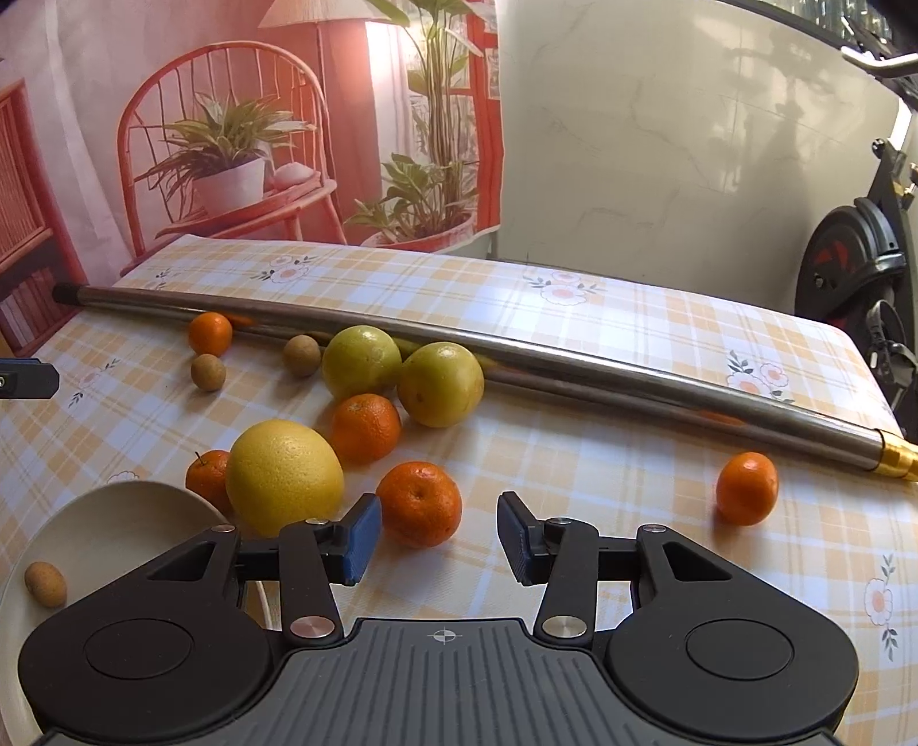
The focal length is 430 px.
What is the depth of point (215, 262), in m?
0.453
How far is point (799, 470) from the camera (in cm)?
19.2
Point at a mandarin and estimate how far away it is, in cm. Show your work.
Location: (419, 502)
Edges: (410, 461), (431, 547)
Size in pixels = √((431 - 410)² + (547 - 461)²) = 89 px
True size ≈ 3.9 cm
Distance = focal length · true size / size in pixels = 430 · 3.9 / 89 = 18.8 cm
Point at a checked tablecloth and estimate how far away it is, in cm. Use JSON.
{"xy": [574, 459], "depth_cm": 22.0}
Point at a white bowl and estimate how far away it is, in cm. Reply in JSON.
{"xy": [104, 528], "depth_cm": 18.5}
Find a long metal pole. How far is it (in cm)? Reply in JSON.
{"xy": [517, 350], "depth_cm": 24.6}
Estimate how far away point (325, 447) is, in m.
0.186
